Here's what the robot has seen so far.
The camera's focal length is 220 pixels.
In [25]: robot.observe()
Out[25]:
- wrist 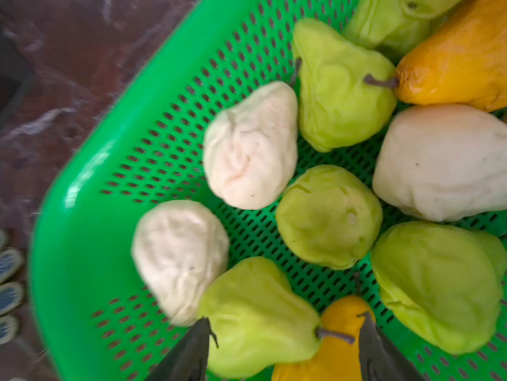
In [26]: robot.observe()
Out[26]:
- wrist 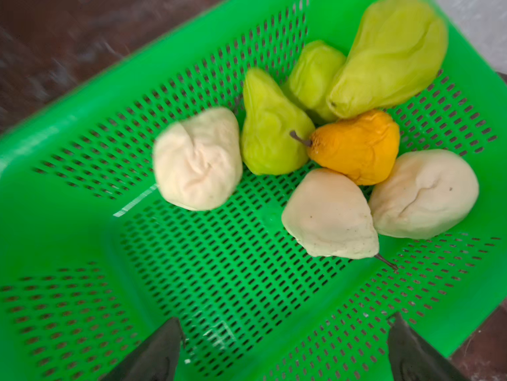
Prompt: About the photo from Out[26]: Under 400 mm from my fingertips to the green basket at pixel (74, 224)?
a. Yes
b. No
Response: a

